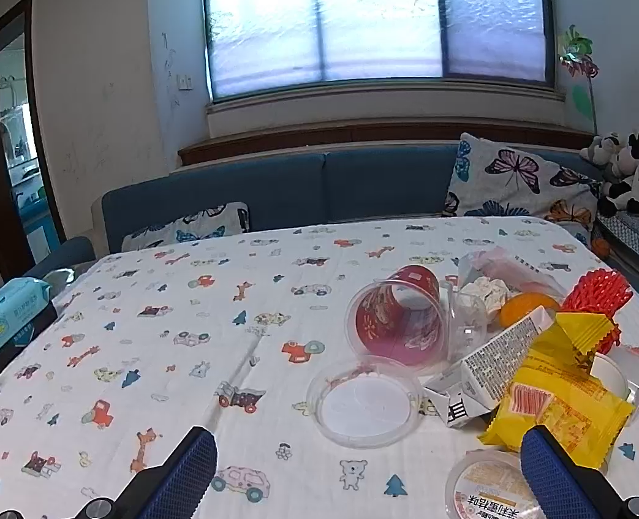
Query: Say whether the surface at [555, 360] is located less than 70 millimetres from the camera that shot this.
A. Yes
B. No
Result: B.
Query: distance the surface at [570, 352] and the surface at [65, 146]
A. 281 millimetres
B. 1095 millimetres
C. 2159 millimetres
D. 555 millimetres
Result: C.
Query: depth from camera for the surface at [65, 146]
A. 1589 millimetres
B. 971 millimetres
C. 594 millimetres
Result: A.
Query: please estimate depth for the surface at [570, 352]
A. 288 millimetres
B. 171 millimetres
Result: B.
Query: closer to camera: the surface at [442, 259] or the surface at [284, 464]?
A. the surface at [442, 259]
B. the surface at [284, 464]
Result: B.
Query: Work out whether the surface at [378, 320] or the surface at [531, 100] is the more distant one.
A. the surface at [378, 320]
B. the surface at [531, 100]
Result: B.
